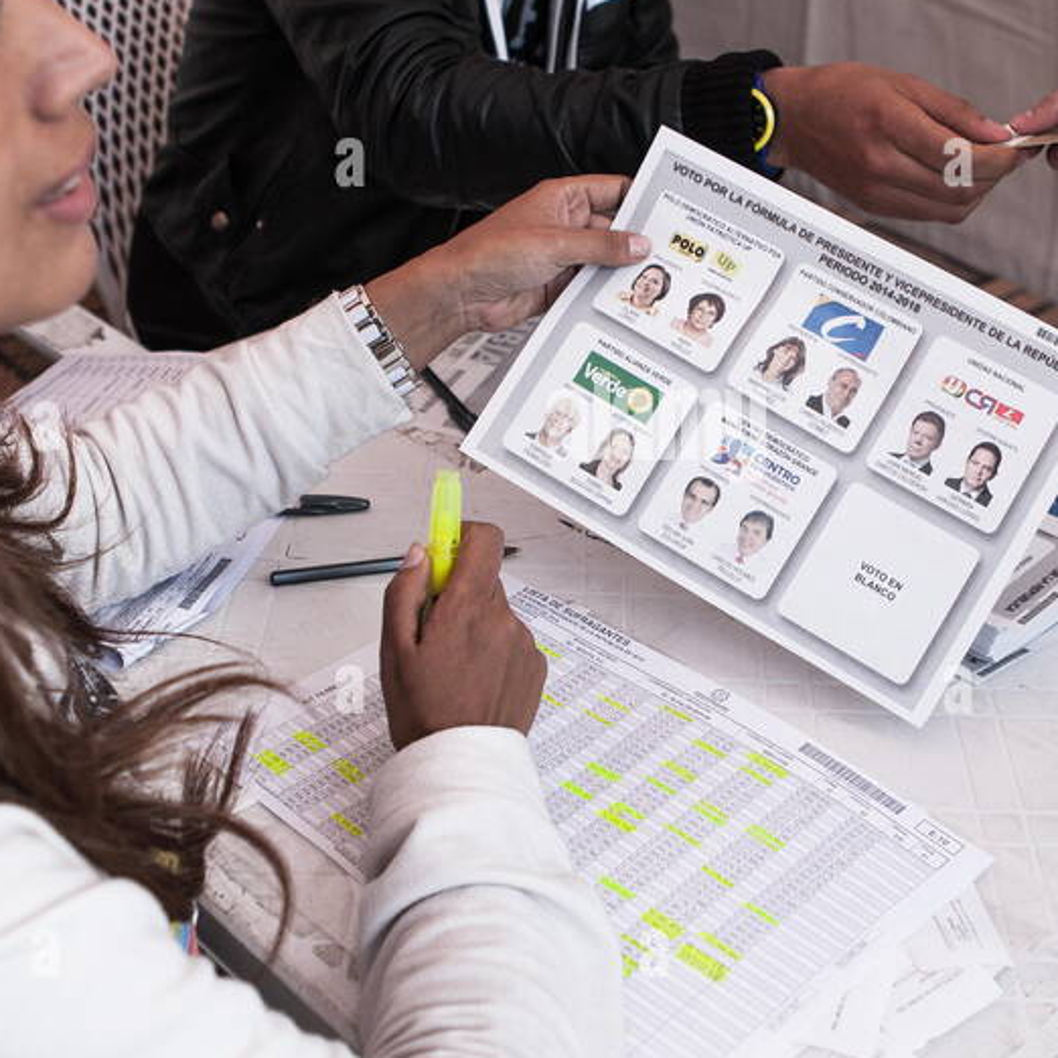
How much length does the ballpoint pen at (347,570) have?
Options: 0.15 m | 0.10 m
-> 0.15 m
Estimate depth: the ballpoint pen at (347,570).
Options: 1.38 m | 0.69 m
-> 1.38 m
